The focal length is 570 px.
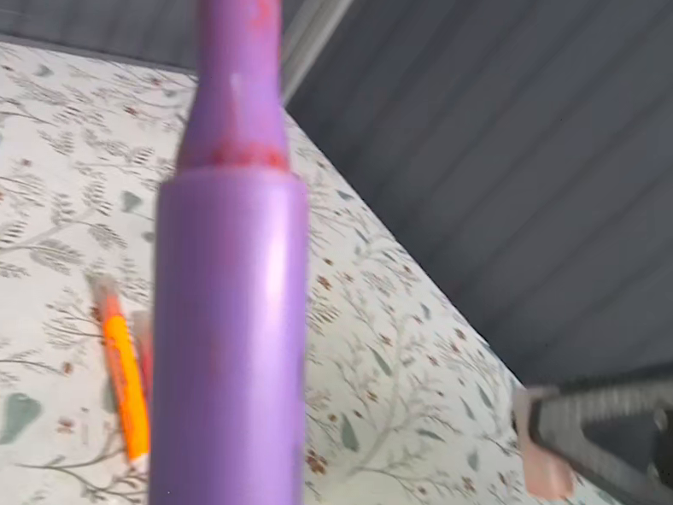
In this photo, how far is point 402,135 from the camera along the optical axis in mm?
829

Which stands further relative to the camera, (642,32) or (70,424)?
(642,32)

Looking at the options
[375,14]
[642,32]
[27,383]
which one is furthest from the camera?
[375,14]

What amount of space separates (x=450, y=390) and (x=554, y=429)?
38.5 centimetres

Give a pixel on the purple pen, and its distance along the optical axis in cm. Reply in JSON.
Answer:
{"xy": [227, 395], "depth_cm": 4.7}

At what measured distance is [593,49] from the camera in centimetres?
71.0

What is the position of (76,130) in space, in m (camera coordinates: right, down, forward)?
(-0.234, -0.103, 0.485)

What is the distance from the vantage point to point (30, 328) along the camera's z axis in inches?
12.52

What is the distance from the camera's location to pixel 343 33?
2.837ft

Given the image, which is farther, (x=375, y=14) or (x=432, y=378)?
(x=375, y=14)

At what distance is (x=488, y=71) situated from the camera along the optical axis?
2.514ft

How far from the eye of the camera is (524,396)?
0.230 meters

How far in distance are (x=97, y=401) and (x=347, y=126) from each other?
63.0 cm

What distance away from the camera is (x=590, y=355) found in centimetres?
73.1

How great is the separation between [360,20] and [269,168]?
2.793ft

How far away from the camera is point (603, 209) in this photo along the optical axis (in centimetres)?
71.5

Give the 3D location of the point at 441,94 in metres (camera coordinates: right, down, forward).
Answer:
(0.122, -0.187, 0.798)

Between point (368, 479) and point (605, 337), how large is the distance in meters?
0.402
